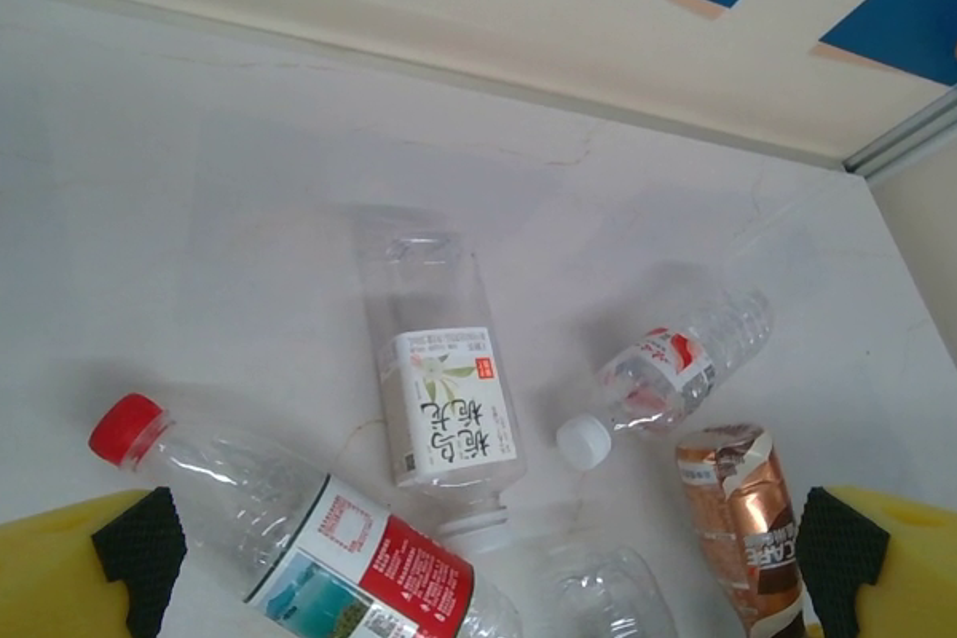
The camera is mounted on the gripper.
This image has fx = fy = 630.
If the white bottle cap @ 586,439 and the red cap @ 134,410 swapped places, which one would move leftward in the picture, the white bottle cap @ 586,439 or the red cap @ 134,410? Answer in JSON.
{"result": "the white bottle cap"}

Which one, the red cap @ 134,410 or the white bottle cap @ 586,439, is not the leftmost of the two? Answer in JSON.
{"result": "the white bottle cap"}

